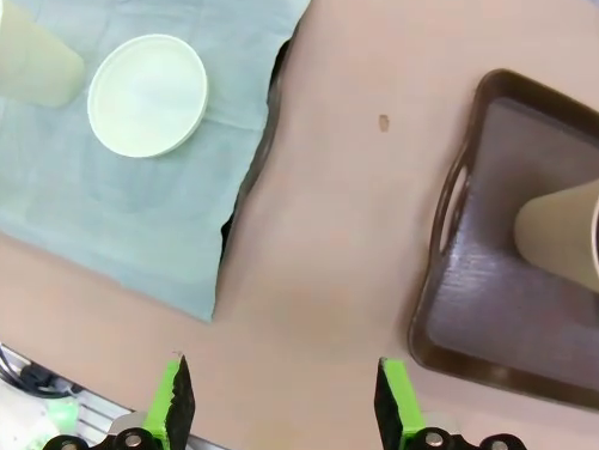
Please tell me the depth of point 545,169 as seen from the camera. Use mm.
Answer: 379 mm
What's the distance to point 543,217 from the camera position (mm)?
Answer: 311 mm
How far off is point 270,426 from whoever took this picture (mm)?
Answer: 404 mm
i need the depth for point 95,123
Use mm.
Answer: 355 mm
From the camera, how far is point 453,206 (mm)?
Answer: 389 mm
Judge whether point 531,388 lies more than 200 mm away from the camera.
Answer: Yes
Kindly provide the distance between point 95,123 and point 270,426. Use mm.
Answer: 337 mm
